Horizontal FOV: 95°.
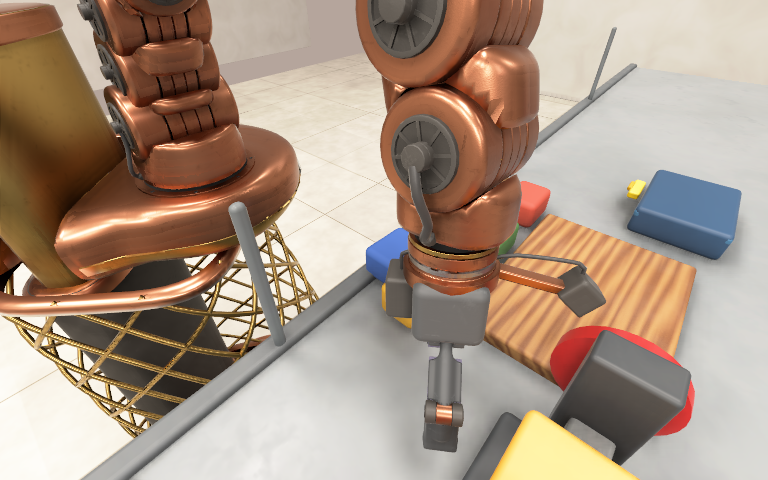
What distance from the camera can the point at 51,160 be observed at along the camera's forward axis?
49.5 centimetres

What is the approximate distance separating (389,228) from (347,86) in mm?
2898

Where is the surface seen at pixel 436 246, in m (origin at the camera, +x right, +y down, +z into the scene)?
(0.034, 0.004, 0.227)

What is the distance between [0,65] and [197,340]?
0.63 meters

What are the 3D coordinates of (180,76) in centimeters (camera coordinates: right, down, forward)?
(-26.1, -21.0, 45.4)

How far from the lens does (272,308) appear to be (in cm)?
38.8

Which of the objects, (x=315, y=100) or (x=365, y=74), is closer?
(x=315, y=100)

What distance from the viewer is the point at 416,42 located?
0.547 ft

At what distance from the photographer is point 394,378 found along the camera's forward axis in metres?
0.40

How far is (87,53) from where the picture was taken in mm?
4049

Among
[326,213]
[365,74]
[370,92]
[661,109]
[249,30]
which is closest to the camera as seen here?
[661,109]

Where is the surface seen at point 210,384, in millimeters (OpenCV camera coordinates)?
(-191, 159, 389)

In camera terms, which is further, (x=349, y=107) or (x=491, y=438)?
(x=349, y=107)

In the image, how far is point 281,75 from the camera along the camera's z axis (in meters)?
4.71

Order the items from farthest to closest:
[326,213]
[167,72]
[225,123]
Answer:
[326,213] > [225,123] > [167,72]

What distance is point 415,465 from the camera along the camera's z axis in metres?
0.34

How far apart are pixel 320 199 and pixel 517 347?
6.647ft

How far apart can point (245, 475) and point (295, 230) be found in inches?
70.55

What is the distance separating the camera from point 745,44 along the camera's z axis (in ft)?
9.20

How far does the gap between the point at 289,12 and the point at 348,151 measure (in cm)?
419.3

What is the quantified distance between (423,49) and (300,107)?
388.6 centimetres

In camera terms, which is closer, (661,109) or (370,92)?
(661,109)

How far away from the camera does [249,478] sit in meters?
0.33
